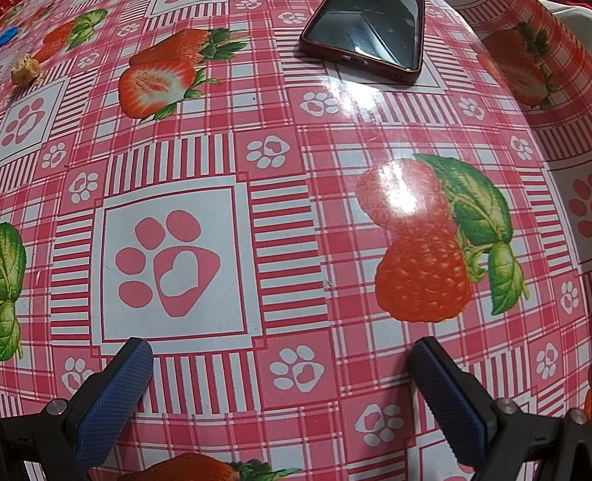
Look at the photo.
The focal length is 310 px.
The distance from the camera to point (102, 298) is 4.5 inches.
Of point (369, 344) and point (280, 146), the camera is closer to point (369, 344).
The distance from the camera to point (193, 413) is 4.0 inches.
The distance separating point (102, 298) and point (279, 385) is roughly 3.3 inches.
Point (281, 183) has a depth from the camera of 5.3 inches.
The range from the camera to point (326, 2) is 6.9 inches.
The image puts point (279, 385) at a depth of 4.2 inches.
